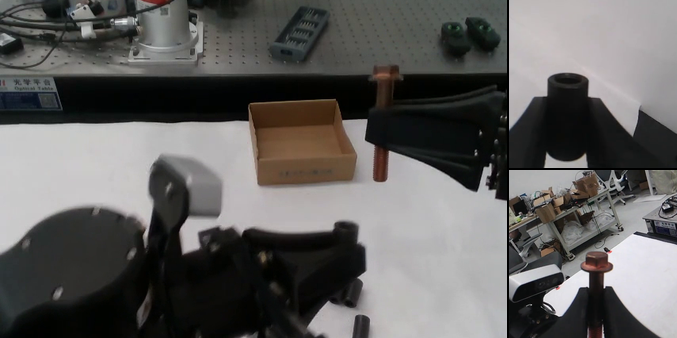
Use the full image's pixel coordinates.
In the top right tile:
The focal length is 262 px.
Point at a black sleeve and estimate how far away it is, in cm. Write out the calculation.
Location: (568, 115)
Opposite edges: (567, 73), (567, 160)
Apparent span = 160 - 73 = 87 px
Actual span ≈ 3.5 cm
Distance from the camera = focal length * actual span / apparent span = 262 * 3.5 / 87 = 10.5 cm
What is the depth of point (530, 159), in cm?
7.1
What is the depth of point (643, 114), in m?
0.688
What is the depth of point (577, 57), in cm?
73.9
